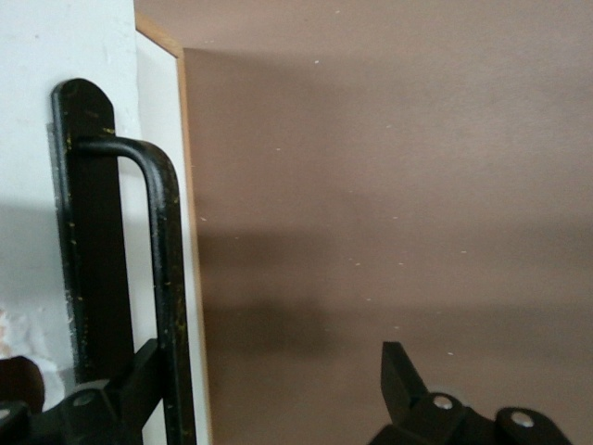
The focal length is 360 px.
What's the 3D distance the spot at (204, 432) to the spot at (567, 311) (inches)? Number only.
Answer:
11.9
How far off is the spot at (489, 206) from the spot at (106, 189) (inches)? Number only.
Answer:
9.6
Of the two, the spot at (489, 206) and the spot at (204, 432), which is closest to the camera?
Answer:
spot at (489, 206)
